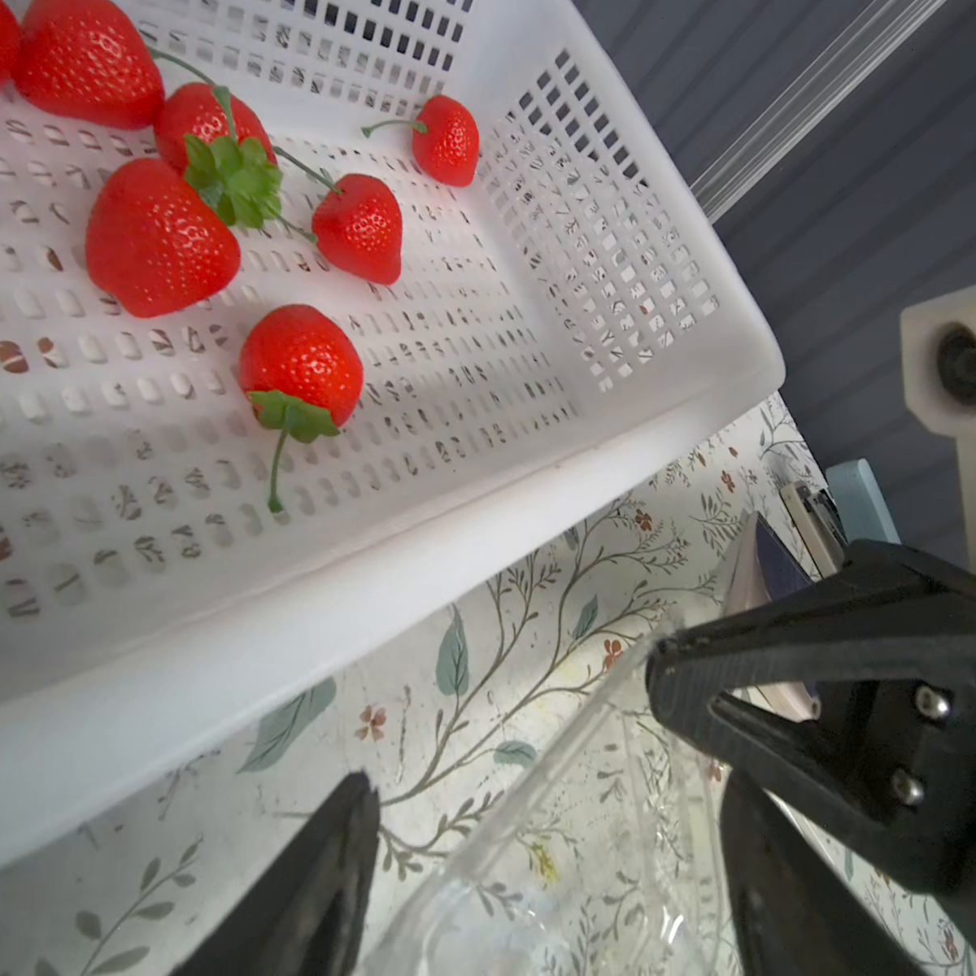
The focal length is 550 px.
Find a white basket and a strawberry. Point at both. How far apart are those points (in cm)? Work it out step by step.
White basket: at (43, 598), depth ≈ 14.1 cm
Strawberry: at (162, 255), depth ≈ 16.1 cm
Difference in the image plane ≈ 9.2 cm
Depth difference = 16.1 - 14.1 = 2.0 cm
Distance = √(difference in the image plane² + depth difference²) = √(9.2² + 2.0²) = 9.4 cm
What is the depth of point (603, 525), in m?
0.303
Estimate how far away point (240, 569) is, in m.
0.174
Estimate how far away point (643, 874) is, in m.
0.224
